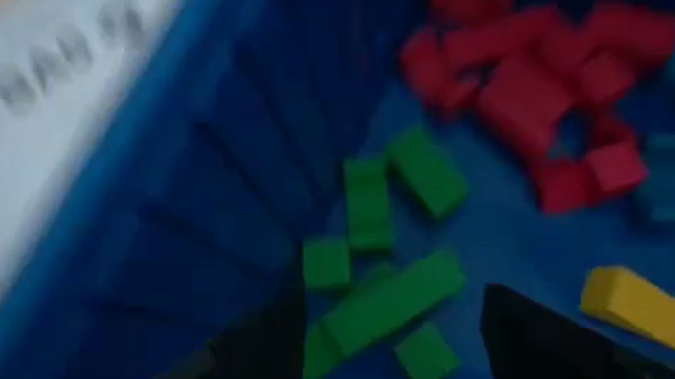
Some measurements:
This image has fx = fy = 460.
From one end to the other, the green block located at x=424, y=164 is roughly 6.3 centimeters.
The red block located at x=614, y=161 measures 3.3 centimeters across.
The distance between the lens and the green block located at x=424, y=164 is 31.8 centimeters.
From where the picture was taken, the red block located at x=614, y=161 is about 29.6 centimeters away.
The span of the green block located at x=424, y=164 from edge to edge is 3.4 centimeters.
